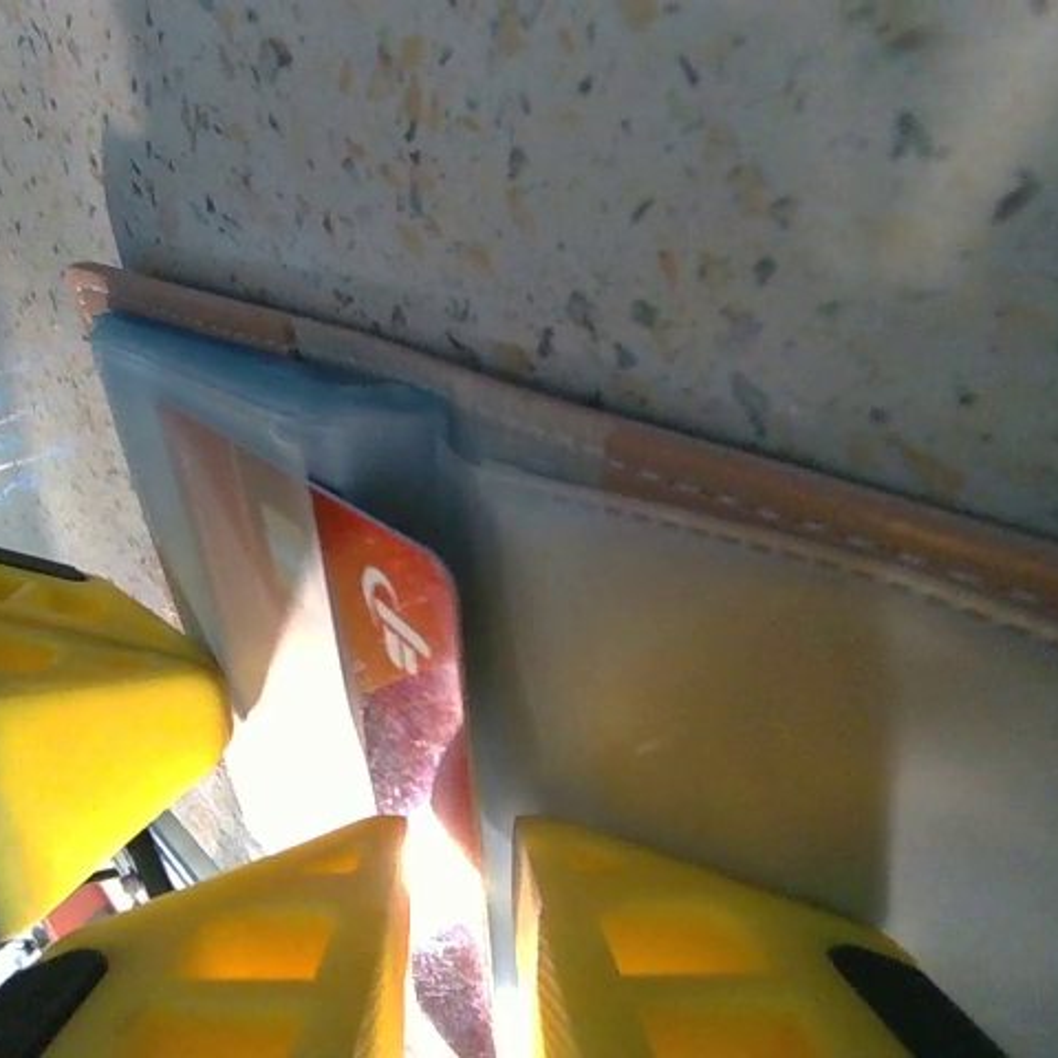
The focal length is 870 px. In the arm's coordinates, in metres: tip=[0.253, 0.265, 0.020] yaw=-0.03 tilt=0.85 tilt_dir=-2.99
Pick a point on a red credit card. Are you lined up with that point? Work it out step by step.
Red credit card: at (404, 640)
Spot straight below the gripper: (463, 856)
Gap right in the picture ~ -0.008 m
Gap up in the picture ~ 0.027 m
Picture right, in the arm's axes = (cos(yaw), sin(yaw)) = (cos(-0.03), sin(-0.03)) = (1.000, -0.030)
Picture up, in the arm's axes = (-sin(yaw), cos(yaw)) = (0.030, 1.000)
Move = gap right * picture right + gap up * picture up = -0.008 * (1.000, -0.030) + 0.027 * (0.030, 1.000) = (-0.007, 0.027) m
Target = tip + move = (0.253, 0.265) + (-0.007, 0.027) = (0.246, 0.292) m
Length of the move = sqrt((-0.007)**2 + 0.027**2) = 0.028 m
Lined up (within 0.02 m)? 0.028 >= 0.02, so no
